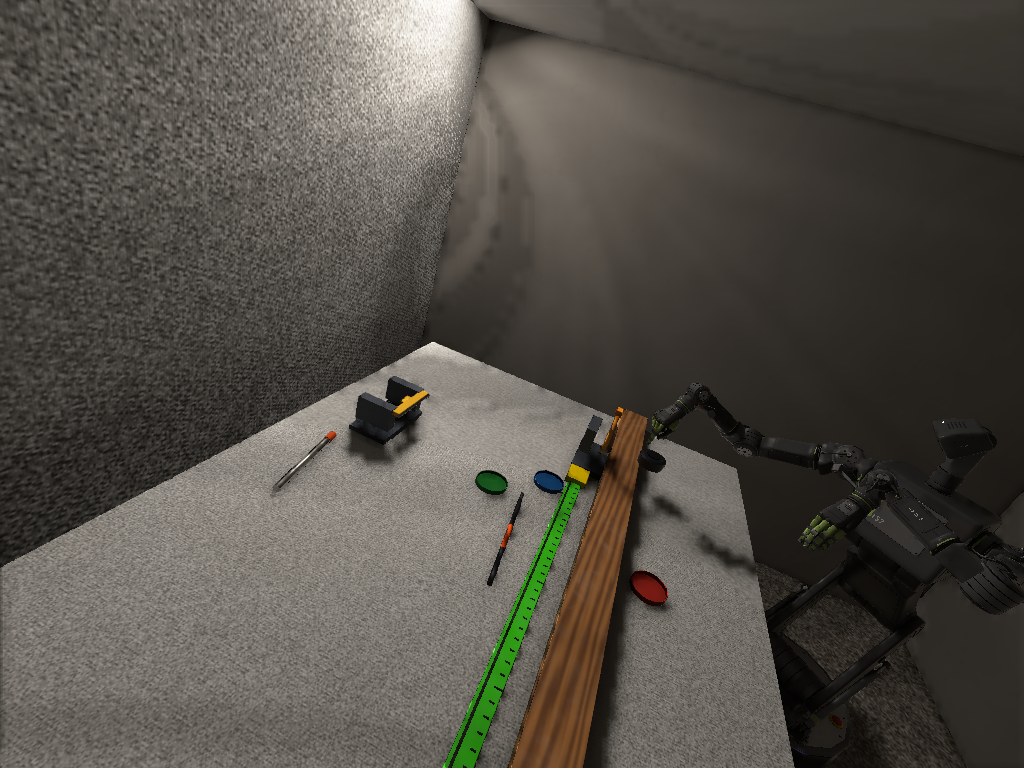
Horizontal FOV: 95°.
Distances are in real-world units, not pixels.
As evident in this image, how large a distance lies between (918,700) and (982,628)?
1.467 ft

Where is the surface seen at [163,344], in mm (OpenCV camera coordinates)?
(-1024, -116, 1380)

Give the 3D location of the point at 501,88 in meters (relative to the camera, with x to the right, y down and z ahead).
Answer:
(-0.054, -1.517, 2.410)

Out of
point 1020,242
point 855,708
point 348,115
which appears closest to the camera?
point 348,115

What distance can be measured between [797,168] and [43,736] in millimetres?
2870

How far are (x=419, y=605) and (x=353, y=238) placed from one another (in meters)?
1.531

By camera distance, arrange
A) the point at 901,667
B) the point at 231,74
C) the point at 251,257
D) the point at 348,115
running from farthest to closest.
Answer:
the point at 901,667
the point at 348,115
the point at 251,257
the point at 231,74

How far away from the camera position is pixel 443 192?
2571mm

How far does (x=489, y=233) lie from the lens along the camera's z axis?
2682 mm

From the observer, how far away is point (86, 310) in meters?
1.153

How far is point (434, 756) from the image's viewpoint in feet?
2.737

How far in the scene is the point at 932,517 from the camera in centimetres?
115.0

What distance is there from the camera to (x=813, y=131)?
6.737ft

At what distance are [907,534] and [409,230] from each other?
7.631 feet

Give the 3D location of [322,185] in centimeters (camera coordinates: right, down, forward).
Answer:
(-69.4, -72.7, 171.9)

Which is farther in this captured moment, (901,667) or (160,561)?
(901,667)

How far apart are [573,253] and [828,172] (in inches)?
46.99

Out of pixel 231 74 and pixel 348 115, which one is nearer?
pixel 231 74

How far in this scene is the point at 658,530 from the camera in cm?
158.5

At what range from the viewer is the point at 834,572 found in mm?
1857

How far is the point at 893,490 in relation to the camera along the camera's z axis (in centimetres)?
122.6

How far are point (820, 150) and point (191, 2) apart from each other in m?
2.325

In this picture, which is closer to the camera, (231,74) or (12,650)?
(12,650)
